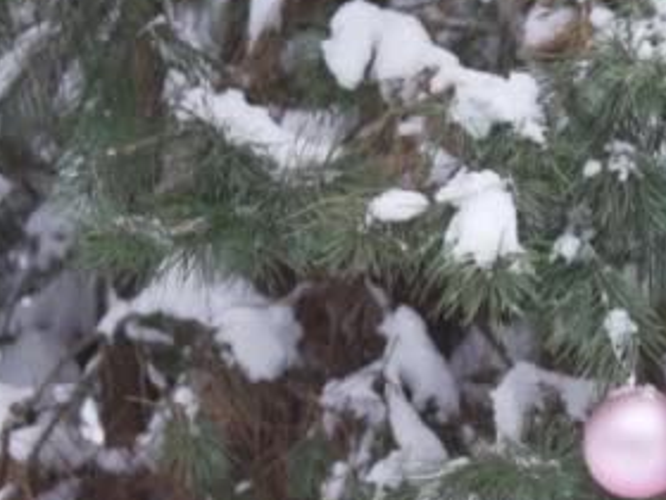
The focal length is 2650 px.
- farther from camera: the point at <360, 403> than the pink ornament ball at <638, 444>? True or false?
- True.
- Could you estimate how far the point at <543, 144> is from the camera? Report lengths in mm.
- About 1679mm.
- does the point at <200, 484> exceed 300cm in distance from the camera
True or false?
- False.
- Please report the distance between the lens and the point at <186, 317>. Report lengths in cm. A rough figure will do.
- About 224cm.
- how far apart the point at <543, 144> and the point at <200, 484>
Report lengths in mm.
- About 620mm.
